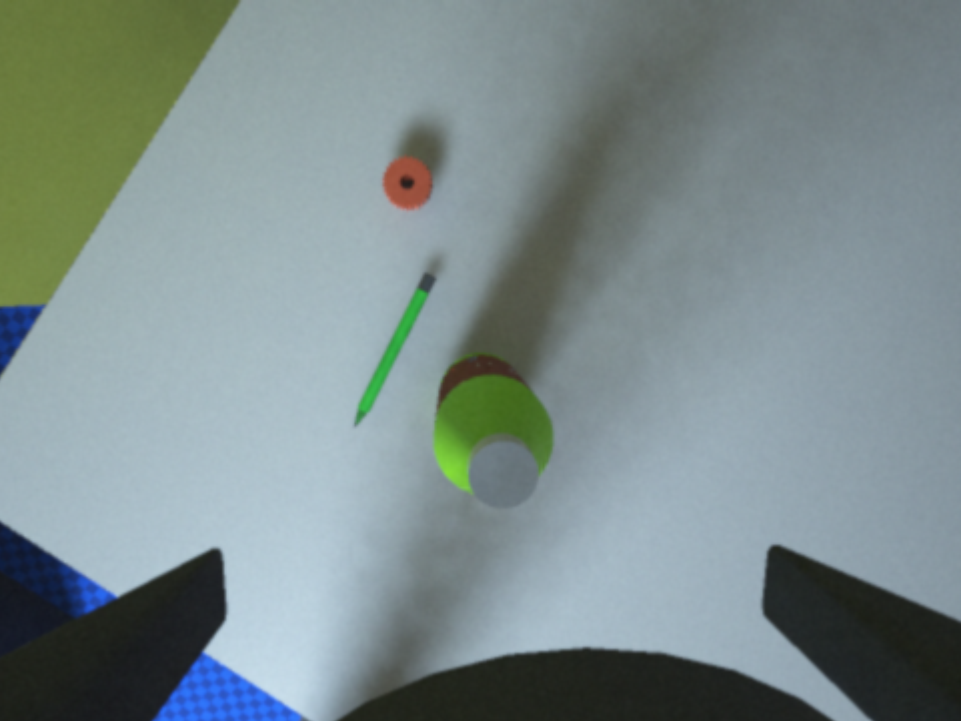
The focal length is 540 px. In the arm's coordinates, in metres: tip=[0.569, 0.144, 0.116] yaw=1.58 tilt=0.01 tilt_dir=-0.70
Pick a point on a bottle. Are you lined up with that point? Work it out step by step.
Bottle: pixel (483, 417)
Where the gripper would land: (470, 410)
Gap right in the picture ≈ 0.006 m
Gap up in the picture ≈ -0.001 m
Picture right, in the arm's axes = (cos(yaw), sin(yaw)) = (cos(1.58), sin(1.58)) = (-0.009, 1.000)
Picture up, in the arm's axes = (-sin(yaw), cos(yaw)) = (-1.000, -0.009)
Move = gap right × picture right + gap up × picture up = 0.006 × (-0.009, 1.000) + (-0.001) × (-1.000, -0.009) = (0.001, 0.006) m
Target = tip + move = (0.569, 0.144) + (0.001, 0.006) = (0.570, 0.150) m
Length of the move = √(0.001² + 0.006²) = 0.006 m
Lined up (within 0.02 m)? 0.006 < 0.02, so yes
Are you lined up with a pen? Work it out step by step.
Pen: pixel (395, 347)
Where the gripper would land: (470, 410)
Gap right in the picture ≈ -0.050 m
Gap up in the picture ≈ 0.017 m
Picture right, in the arm's axes = (cos(yaw), sin(yaw)) = (cos(1.58), sin(1.58)) = (-0.009, 1.000)
Picture up, in the arm's axes = (-sin(yaw), cos(yaw)) = (-1.000, -0.009)
Move = gap right × picture right + gap up × picture up = -0.050 × (-0.009, 1.000) + 0.017 × (-1.000, -0.009) = (-0.017, -0.050) m
Target = tip + move = (0.569, 0.144) + (-0.017, -0.050) = (0.552, 0.094) m
Length of the move = √((-0.017)² + (-0.050)²) = 0.053 m
Lined up (within 0.02 m)? 0.053 ≥ 0.02, so no
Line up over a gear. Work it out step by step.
Gear: pixel (407, 173)
Where the gripper would land: (470, 410)
Gap right in the picture ≈ -0.039 m
Gap up in the picture ≈ 0.136 m
Picture right, in the arm's axes = (cos(yaw), sin(yaw)) = (cos(1.58), sin(1.58)) = (-0.009, 1.000)
Picture up, in the arm's axes = (-sin(yaw), cos(yaw)) = (-1.000, -0.009)
Move = gap right × picture right + gap up × picture up = -0.039 × (-0.009, 1.000) + 0.136 × (-1.000, -0.009) = (-0.136, -0.040) m
Target = tip + move = (0.569, 0.144) + (-0.136, -0.040) = (0.433, 0.104) m
Length of the move = √((-0.136)² + (-0.040)²) = 0.142 m
Lined up to begin with (within 0.02 m)? 0.142 ≥ 0.02, so no
